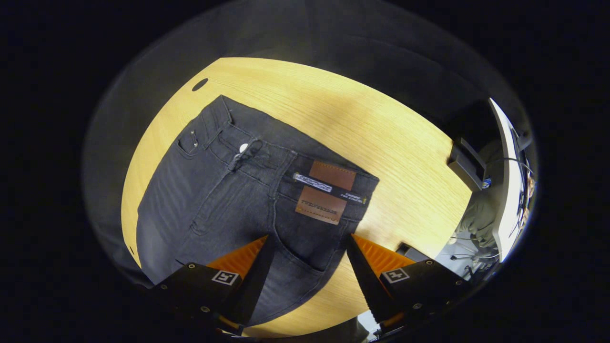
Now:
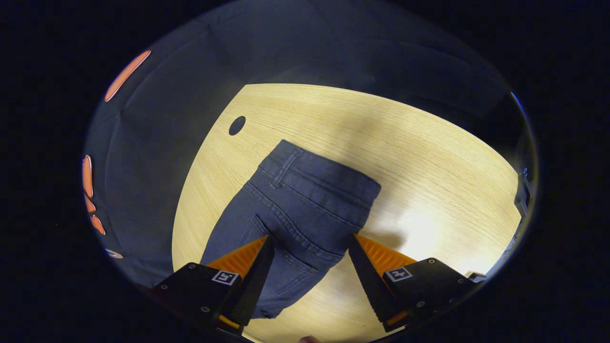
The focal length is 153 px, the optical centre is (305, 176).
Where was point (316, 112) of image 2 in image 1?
[258, 76]
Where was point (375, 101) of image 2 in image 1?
[306, 71]
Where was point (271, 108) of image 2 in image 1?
[229, 74]
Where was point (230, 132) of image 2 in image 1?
[194, 91]
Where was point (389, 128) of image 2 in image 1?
[306, 87]
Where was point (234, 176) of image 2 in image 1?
[185, 121]
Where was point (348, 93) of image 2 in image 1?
[289, 65]
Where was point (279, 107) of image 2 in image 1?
[236, 73]
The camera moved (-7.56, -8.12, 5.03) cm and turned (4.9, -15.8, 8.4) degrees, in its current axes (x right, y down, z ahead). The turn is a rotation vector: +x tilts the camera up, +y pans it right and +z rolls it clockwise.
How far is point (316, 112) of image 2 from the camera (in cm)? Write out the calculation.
Match in image 1: (258, 76)
Lens distortion: too large to triangulate
Depth ≈ 23.5 cm
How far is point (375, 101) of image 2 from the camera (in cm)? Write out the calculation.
Match in image 1: (306, 71)
Lens distortion: too large to triangulate
Depth ≈ 19.9 cm
